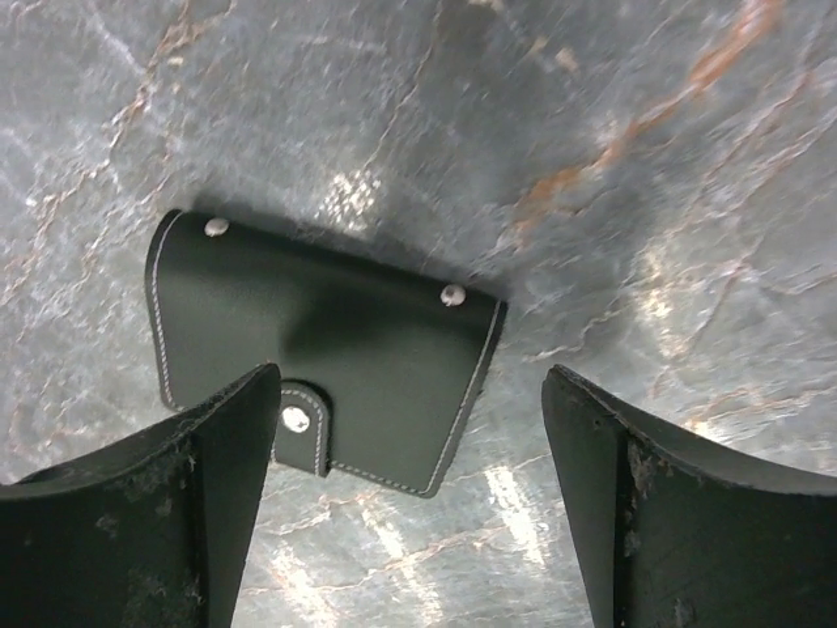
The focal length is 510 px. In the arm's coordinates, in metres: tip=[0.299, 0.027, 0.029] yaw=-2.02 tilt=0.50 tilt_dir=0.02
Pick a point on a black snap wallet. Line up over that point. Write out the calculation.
Black snap wallet: pixel (382, 349)
Spot straight below the gripper: (412, 367)
Error right in the image ≈ -0.009 m
Error up in the image ≈ 0.005 m
Image right, in the arm's axes = (cos(yaw), sin(yaw)) = (cos(-2.02), sin(-2.02)) = (-0.434, -0.901)
Image up, in the arm's axes = (-sin(yaw), cos(yaw)) = (0.901, -0.434)
Move = error right · image right + error up · image up = -0.009 · (-0.434, -0.901) + 0.005 · (0.901, -0.434) = (0.008, 0.006) m
Target = tip + move = (0.299, 0.027) + (0.008, 0.006) = (0.307, 0.033) m
Distance to move = √(0.008² + 0.006²) = 0.010 m
Lined up already (within 0.02 m)? 0.010 < 0.02, so yes
